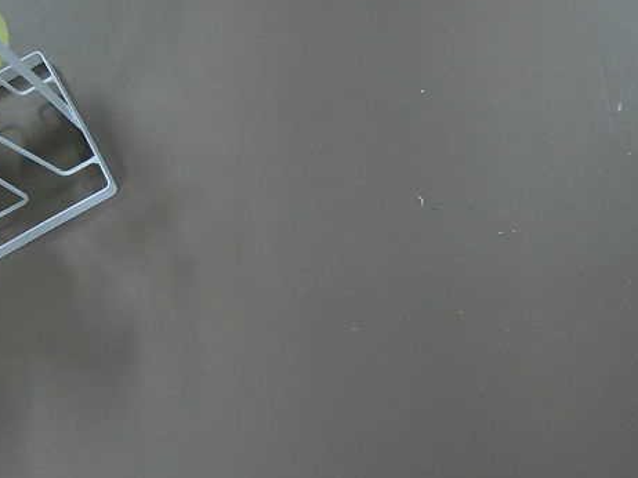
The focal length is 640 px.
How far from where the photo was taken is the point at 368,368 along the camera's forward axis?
17.45 inches

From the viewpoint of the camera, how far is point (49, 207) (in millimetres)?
484

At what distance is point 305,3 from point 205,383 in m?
0.30

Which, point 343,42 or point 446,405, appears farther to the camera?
point 343,42

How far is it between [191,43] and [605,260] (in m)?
0.35

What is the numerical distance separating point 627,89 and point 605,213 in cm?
10.1

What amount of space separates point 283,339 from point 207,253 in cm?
8.4

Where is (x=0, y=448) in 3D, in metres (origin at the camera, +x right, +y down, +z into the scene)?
(-0.218, 0.144, 0.448)

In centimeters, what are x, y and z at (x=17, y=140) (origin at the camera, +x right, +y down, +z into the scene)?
(-23.3, -7.6, 49.9)

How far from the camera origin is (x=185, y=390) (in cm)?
44.9

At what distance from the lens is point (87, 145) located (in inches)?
19.41

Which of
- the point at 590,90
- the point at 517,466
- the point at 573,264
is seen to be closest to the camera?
the point at 517,466

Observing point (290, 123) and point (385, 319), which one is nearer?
point (385, 319)

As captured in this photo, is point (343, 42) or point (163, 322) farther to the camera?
point (343, 42)

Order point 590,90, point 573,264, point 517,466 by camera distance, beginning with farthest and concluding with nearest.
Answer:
point 590,90 → point 573,264 → point 517,466

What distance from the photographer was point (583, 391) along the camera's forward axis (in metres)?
0.43

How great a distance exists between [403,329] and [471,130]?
15.8 cm

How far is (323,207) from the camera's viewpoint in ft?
1.55

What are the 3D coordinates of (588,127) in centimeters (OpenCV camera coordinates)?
(20.1, -8.3, 47.2)

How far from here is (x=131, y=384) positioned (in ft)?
1.48

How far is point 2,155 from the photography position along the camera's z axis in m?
0.50

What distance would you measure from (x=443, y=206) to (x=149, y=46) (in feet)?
0.87

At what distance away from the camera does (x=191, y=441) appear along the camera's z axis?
440 millimetres
